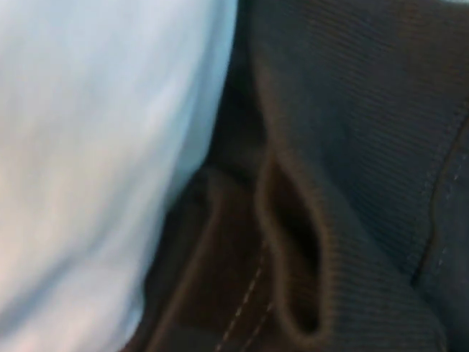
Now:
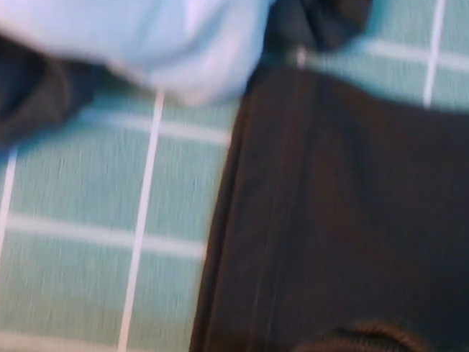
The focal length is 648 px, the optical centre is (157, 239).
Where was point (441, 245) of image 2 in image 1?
out of view
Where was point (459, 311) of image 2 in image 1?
out of view
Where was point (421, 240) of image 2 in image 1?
out of view
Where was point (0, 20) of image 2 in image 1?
out of view
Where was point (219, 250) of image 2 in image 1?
out of view
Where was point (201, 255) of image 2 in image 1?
out of view
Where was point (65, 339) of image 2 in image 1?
out of view
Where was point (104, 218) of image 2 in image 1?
out of view
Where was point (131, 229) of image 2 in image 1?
out of view
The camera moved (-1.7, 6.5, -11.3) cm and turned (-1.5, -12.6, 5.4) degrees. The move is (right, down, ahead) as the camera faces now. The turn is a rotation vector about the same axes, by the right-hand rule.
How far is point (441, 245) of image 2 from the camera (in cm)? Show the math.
Match in image 1: out of view, so can't triangulate
Depth by eye ≈ 23.0 cm
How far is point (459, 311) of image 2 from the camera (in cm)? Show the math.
Match in image 1: out of view, so can't triangulate
Depth by eye ≈ 23.1 cm
